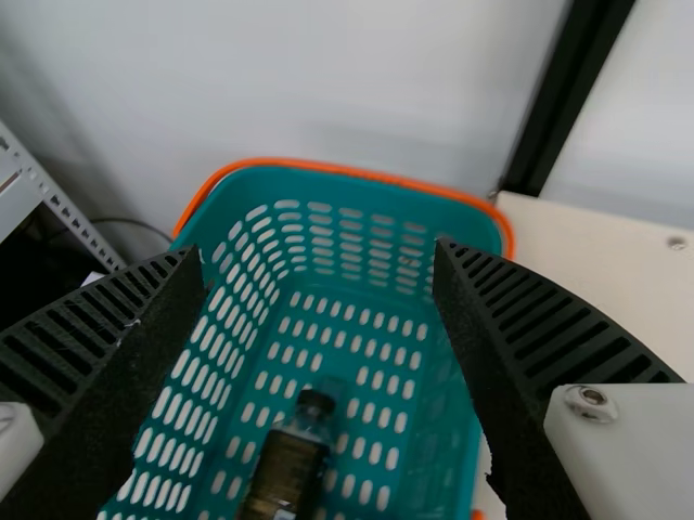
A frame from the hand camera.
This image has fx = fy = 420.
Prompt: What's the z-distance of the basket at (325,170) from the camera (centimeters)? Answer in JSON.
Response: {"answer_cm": 43.0}

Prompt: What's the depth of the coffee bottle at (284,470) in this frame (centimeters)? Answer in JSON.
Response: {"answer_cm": 36.9}

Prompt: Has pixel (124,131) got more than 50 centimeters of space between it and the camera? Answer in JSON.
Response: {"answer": true}

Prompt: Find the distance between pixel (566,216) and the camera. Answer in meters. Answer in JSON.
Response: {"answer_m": 0.437}

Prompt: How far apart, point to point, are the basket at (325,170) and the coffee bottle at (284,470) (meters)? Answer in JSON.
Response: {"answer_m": 0.284}

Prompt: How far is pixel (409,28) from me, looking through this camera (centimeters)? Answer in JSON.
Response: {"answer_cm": 38.6}

